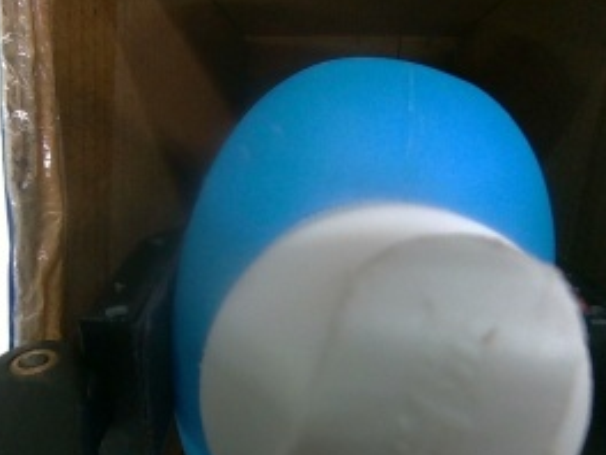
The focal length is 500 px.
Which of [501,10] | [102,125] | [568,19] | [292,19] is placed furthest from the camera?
[292,19]

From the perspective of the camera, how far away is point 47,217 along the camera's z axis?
76mm

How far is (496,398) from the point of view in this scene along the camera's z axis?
0.184 feet

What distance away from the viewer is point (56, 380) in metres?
0.06

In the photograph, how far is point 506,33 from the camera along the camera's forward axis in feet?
0.49

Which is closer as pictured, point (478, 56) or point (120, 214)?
point (120, 214)

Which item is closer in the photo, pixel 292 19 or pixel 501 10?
pixel 501 10

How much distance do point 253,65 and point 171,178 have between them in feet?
0.39

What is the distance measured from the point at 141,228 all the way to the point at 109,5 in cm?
4.3

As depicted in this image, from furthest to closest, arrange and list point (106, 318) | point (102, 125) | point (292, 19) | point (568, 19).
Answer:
point (292, 19) > point (568, 19) > point (102, 125) > point (106, 318)

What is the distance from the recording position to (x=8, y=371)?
6.3cm

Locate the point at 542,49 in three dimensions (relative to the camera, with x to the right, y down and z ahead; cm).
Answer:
(5.1, -3.8, 10.8)

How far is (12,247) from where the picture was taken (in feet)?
0.24

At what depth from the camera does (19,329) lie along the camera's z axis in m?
0.07

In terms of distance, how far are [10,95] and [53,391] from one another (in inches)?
1.64

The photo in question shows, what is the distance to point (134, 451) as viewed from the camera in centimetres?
7.3

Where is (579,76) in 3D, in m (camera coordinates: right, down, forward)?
(0.056, -0.031, 0.103)

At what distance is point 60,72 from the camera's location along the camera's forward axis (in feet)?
0.25

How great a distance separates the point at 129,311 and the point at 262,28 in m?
0.17

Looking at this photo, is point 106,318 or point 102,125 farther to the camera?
point 102,125

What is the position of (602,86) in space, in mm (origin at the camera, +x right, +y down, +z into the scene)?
(55, -26, 94)

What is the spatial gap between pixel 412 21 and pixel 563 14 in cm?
8.8

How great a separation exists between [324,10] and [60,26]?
124 mm
